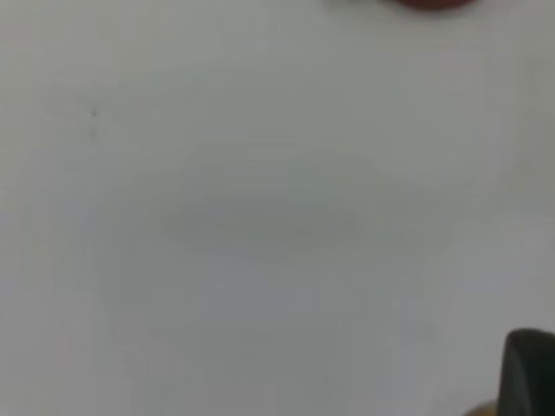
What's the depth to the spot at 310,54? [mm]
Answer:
556
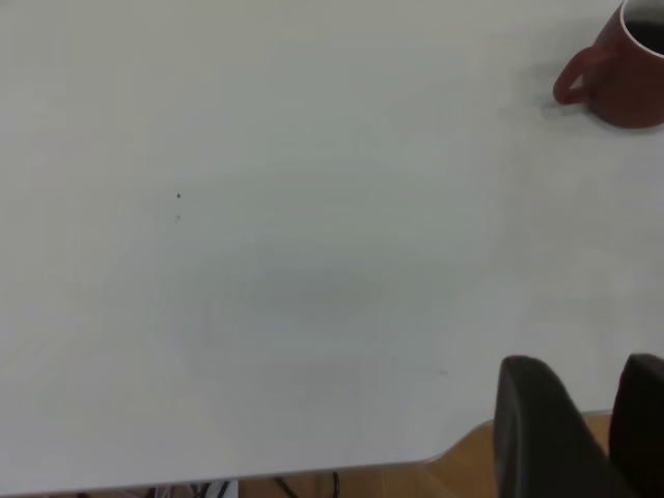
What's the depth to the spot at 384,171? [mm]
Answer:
550
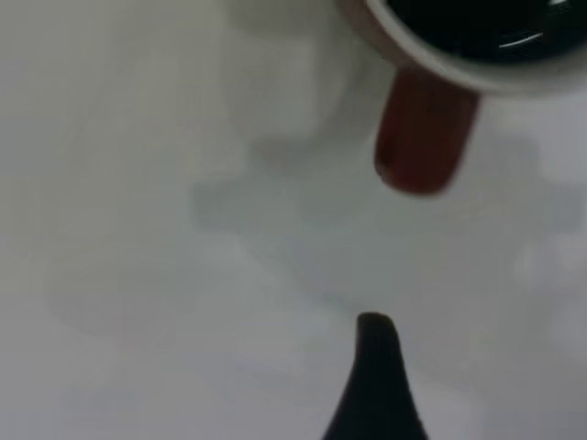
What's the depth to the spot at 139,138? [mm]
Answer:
239
